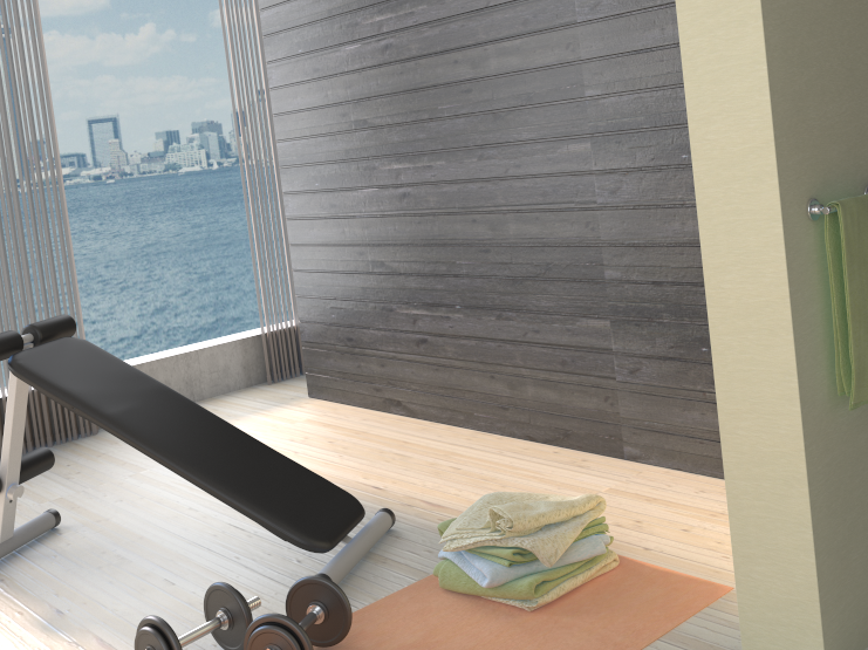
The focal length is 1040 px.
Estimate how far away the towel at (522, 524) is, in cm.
278.3
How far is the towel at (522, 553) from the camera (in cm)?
281.4
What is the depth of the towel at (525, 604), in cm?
277.9
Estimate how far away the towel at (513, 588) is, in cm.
277.1
